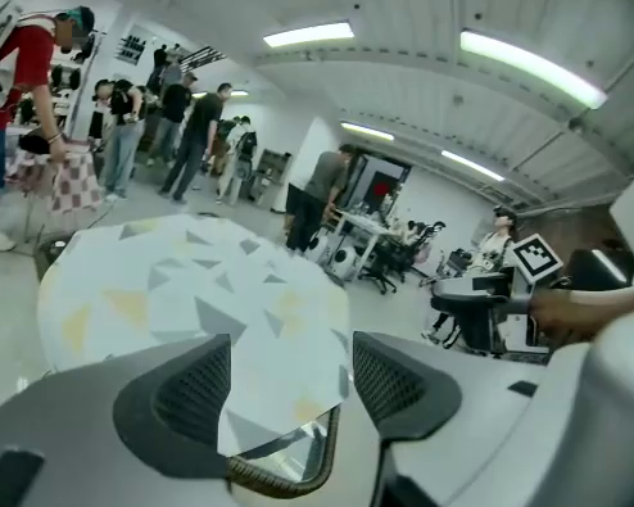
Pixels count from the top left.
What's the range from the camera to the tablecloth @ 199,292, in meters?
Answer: It's about 0.341 meters away.
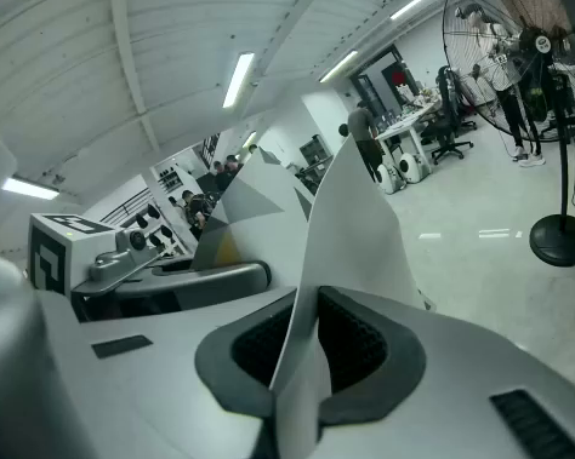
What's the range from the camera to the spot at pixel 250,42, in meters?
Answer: It's about 1.779 meters away.
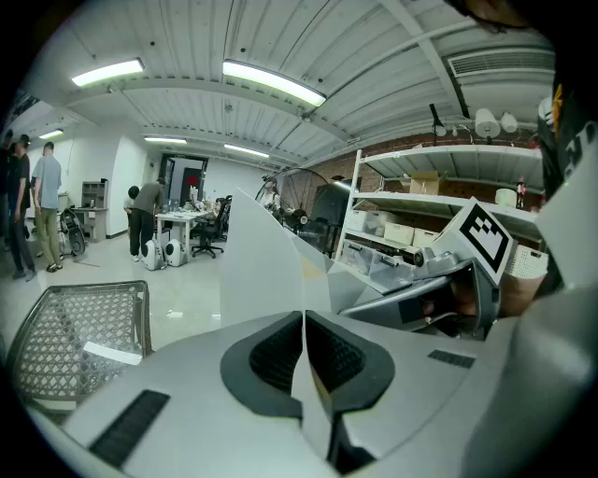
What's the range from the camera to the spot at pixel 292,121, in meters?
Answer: It's about 2.287 meters away.
